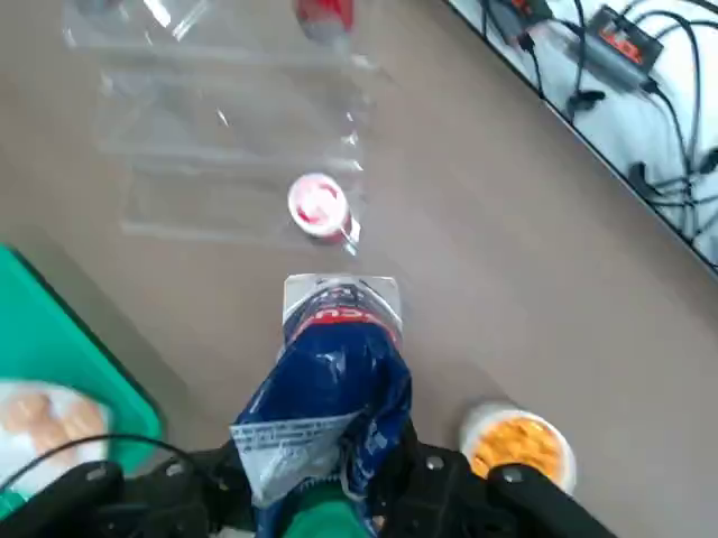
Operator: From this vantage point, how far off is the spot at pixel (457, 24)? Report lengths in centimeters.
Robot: About 53.5 centimeters.
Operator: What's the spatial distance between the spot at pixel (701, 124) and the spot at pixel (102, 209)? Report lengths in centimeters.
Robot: About 74.6 centimeters.
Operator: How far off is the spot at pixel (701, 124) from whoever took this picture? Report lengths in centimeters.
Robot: About 51.4 centimeters.
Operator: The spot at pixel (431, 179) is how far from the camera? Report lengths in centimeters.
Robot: About 53.5 centimeters.
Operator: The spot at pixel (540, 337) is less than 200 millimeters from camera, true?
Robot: No.
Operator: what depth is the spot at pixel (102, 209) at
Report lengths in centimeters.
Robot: About 55.4 centimeters.
